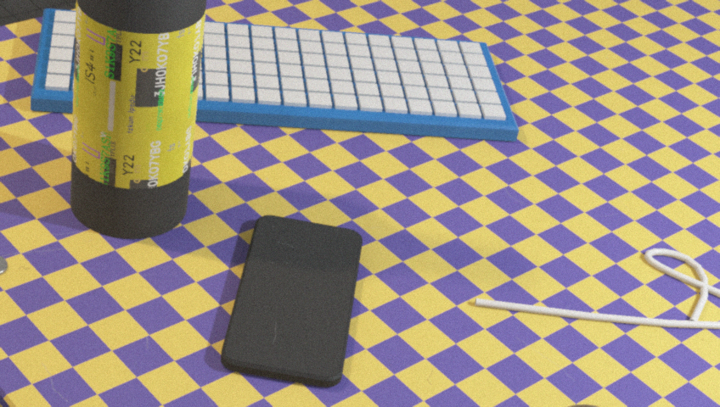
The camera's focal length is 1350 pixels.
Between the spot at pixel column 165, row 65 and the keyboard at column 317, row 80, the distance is 9.6 inches.
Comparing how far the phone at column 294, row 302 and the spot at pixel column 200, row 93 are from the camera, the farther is the spot at pixel column 200, row 93.
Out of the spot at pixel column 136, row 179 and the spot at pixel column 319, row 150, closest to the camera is the spot at pixel column 136, row 179.
